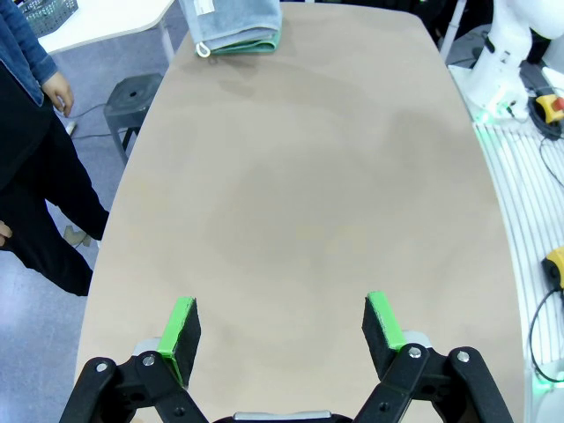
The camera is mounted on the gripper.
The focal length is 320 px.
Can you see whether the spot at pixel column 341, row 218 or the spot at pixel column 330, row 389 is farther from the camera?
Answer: spot at pixel column 341, row 218
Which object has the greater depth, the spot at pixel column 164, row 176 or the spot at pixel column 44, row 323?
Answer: spot at pixel column 44, row 323
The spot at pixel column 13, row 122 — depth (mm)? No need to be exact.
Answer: 524
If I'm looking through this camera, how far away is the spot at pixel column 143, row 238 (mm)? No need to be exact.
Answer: 412
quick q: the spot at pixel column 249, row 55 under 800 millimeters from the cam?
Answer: Yes.
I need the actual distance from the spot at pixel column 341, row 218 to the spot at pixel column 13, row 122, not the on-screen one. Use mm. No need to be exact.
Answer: 736
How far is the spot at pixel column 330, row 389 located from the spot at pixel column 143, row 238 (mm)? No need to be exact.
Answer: 309
